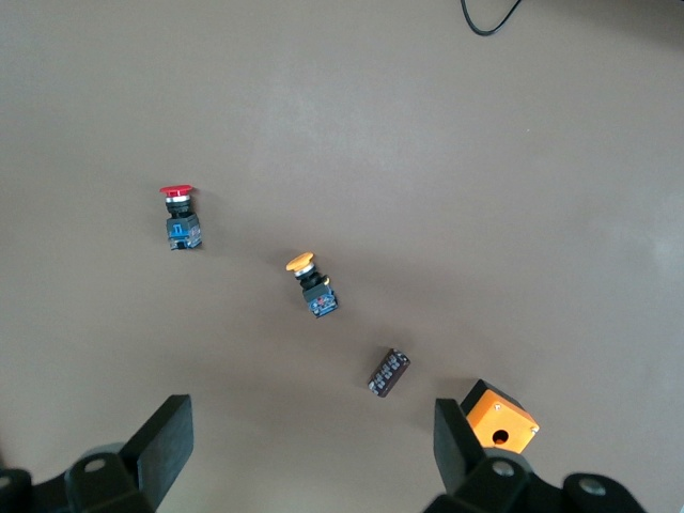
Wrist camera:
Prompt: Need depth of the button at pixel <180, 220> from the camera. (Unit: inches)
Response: Approx. 20.0 inches

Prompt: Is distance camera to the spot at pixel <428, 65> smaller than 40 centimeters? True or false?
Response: False

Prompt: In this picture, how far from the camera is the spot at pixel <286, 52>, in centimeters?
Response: Approx. 50.6 centimeters

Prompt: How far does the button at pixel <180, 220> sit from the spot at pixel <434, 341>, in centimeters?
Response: Approx. 37.0 centimeters

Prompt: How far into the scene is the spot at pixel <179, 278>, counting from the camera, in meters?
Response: Approx. 0.555 meters

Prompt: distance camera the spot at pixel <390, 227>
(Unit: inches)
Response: Approx. 21.4 inches

